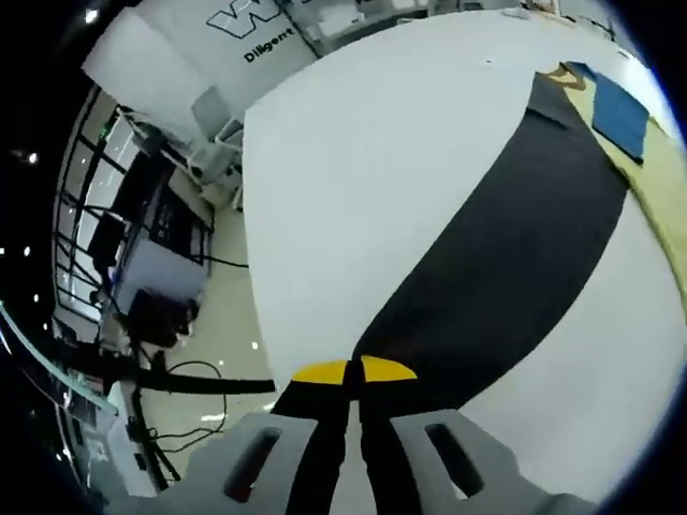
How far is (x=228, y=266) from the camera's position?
5.200 ft

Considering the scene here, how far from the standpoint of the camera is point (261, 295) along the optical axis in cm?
22.7

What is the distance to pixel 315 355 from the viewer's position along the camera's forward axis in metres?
0.17

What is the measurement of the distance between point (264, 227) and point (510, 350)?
0.28m

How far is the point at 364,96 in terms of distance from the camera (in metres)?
0.30

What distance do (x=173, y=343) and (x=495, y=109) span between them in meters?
2.58

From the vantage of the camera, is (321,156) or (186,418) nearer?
(321,156)

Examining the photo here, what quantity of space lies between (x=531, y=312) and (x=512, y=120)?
0.20 metres

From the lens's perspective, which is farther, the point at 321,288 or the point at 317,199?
the point at 317,199

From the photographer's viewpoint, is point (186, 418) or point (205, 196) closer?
point (186, 418)

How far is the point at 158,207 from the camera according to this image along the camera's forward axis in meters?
1.29

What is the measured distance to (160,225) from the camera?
4.158ft

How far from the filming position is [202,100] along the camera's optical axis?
1199 millimetres

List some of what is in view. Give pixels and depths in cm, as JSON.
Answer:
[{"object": "dark grey long sleeve", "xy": [503, 268], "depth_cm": 12.7}, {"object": "white round-edged bench", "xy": [353, 161], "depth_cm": 24.3}]

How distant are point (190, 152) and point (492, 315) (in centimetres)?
233.9

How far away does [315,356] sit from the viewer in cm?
17.3

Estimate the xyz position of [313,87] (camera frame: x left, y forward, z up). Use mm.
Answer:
(82, 428, 405)

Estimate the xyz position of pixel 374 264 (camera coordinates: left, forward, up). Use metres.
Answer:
(-0.020, 0.182, -0.006)
